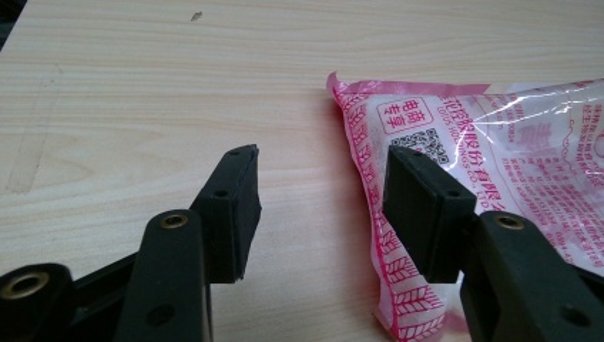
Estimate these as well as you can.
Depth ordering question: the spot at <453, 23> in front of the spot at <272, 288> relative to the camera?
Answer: No
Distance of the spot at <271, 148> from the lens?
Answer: 17.4 cm
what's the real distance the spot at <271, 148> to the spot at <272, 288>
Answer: 7.6 cm
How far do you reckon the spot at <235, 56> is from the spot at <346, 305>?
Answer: 17.6 cm
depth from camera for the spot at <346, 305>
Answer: 13.1 cm
